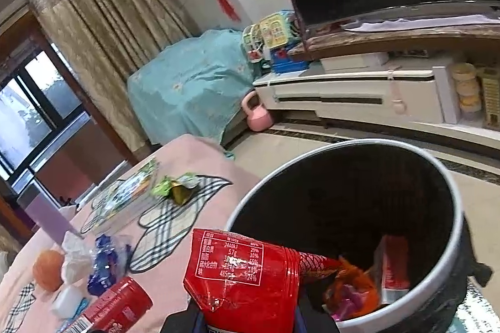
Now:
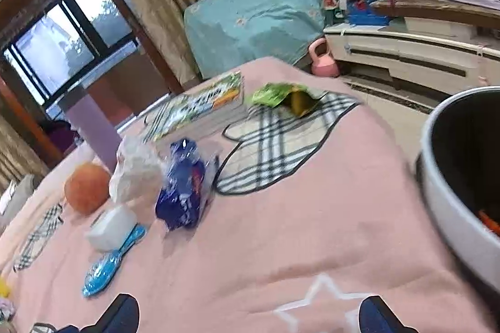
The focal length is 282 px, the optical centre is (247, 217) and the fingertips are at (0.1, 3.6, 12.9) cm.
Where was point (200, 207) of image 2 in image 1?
[117, 283]
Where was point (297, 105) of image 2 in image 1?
[178, 197]
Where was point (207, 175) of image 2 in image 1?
[120, 260]
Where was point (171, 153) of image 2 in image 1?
[95, 246]
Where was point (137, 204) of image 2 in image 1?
[81, 284]
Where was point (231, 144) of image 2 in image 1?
[141, 230]
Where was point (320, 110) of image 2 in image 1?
[196, 197]
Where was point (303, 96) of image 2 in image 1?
[181, 188]
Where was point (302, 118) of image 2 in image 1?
[184, 205]
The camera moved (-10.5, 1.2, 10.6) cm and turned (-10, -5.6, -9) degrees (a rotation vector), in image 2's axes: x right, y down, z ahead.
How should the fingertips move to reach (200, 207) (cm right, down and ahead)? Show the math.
In image 1: (117, 283)
Lens distortion: too large to triangulate
Depth: about 27.1 cm
Right of the camera = (x - centre x) * depth / focal length = (200 - 247) * 27.1 / 282 = -4.5 cm
Down from the camera = (y - centre y) * depth / focal length = (207 - 217) * 27.1 / 282 = -1.0 cm
From the fingertips = (right, down, depth) - fingertips = (-4.5, -1.0, 27.1) - (0.1, 3.6, 12.9) = (-4.6, -4.6, 14.2) cm
Between the fingers? no
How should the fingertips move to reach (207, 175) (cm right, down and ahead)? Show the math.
In image 1: (120, 260)
Lens distortion: too large to triangulate
Depth: about 27.7 cm
Right of the camera = (x - centre x) * depth / focal length = (207 - 247) * 27.7 / 282 = -3.9 cm
Down from the camera = (y - centre y) * depth / focal length = (175 - 217) * 27.7 / 282 = -4.1 cm
From the fingertips = (right, down, depth) - fingertips = (-3.9, -4.1, 27.7) - (0.1, 3.6, 12.9) = (-4.0, -7.7, 14.8) cm
Between the fingers? no
